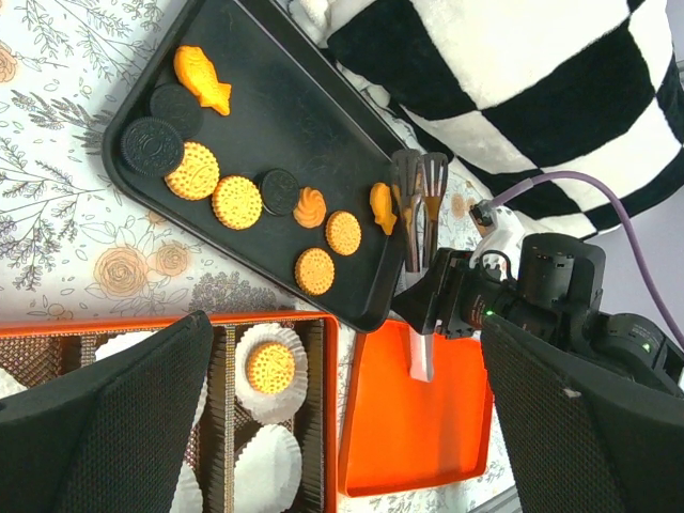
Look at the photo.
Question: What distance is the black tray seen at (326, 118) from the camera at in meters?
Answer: 0.511

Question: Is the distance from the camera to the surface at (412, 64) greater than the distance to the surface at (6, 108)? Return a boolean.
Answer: True

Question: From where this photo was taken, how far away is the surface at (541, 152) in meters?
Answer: 0.550

